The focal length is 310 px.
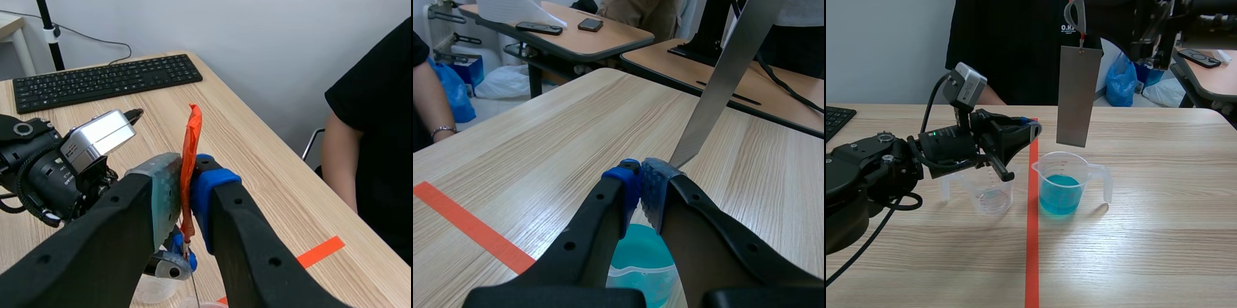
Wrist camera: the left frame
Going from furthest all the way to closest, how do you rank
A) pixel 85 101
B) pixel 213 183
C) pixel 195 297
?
pixel 85 101 → pixel 195 297 → pixel 213 183

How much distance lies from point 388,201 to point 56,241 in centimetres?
67.2

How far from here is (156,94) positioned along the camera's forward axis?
2.356 ft

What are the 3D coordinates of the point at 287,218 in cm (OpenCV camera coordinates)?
(13.5, 10.7, 49.8)

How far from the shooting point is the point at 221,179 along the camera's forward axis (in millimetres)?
102

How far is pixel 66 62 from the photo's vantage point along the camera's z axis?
3.273 ft

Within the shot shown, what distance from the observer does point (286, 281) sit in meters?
0.060

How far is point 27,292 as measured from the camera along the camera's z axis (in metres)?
0.055

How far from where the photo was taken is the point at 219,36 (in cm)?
83.3

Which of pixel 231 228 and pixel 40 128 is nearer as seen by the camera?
pixel 231 228

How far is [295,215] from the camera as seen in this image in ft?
1.651

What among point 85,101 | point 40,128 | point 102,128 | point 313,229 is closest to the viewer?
point 102,128

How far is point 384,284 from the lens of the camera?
1.399 ft

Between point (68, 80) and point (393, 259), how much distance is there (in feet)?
2.392

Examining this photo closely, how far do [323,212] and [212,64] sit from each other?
555mm

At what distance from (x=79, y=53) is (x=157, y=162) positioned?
98.4cm

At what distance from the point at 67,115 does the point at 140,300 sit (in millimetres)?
421

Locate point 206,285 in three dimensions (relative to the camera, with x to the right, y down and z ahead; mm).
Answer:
(2, 179, 411)

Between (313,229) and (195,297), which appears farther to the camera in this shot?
(313,229)

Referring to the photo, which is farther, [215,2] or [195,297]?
[215,2]

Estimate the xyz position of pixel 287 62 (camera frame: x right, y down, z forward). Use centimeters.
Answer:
(22.8, -25.4, 84.6)

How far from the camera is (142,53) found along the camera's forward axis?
917 millimetres

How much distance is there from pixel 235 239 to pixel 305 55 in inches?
33.19
